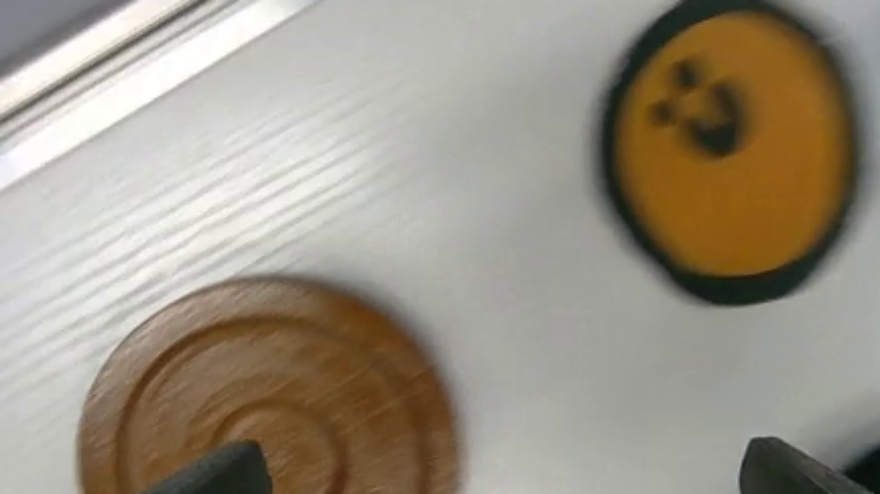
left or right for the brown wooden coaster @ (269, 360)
Left

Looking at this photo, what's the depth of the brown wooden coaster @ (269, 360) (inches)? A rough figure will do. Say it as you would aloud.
Ten inches

